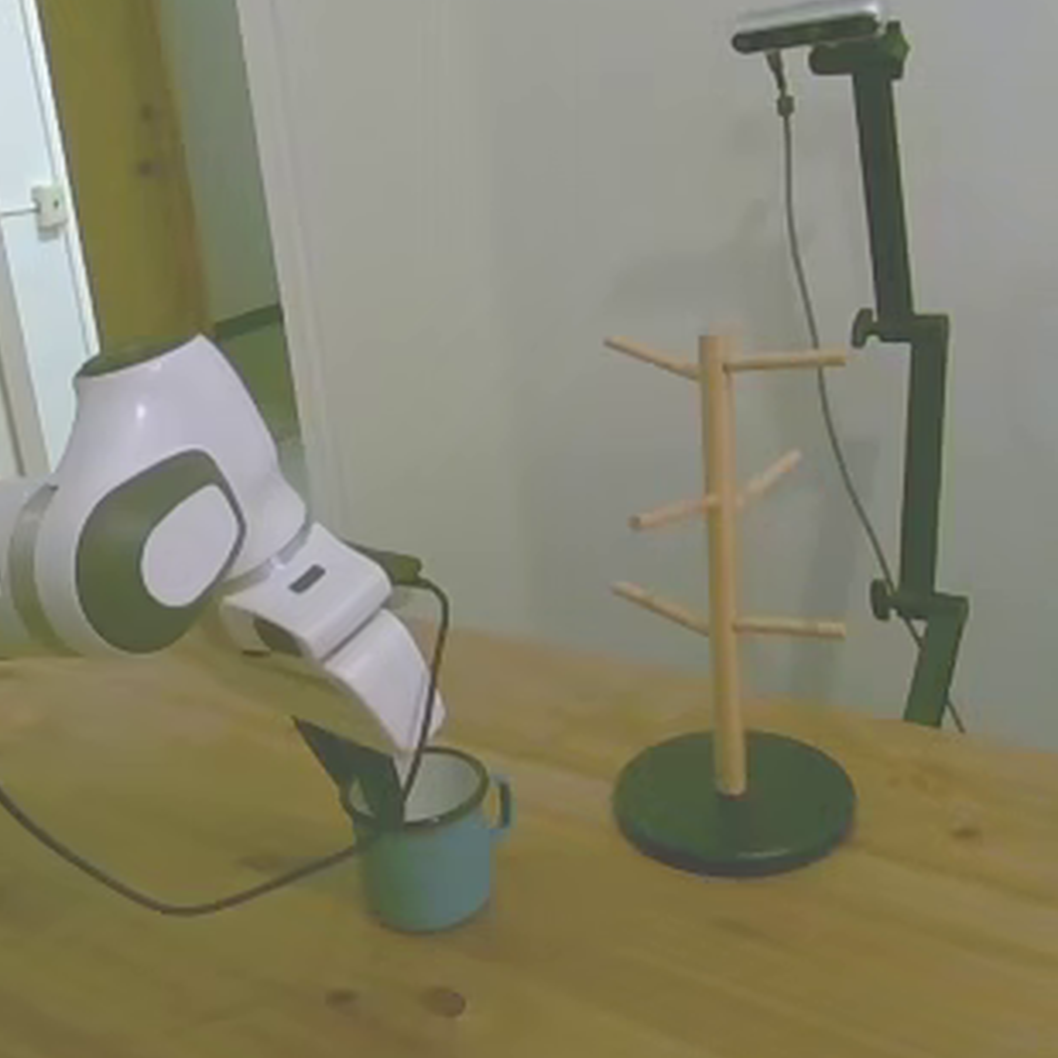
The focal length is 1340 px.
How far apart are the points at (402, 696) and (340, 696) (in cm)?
4.0
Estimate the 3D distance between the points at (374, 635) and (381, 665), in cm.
1.7
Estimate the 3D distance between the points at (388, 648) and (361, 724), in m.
0.053
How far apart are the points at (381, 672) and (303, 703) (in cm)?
9.1
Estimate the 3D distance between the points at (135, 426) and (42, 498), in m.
0.057
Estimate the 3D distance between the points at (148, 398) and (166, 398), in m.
0.009
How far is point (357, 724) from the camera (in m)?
0.748
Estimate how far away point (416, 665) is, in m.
0.730
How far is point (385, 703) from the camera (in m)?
0.717
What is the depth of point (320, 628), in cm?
70.3
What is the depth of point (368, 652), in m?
0.716
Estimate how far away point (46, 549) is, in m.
0.639
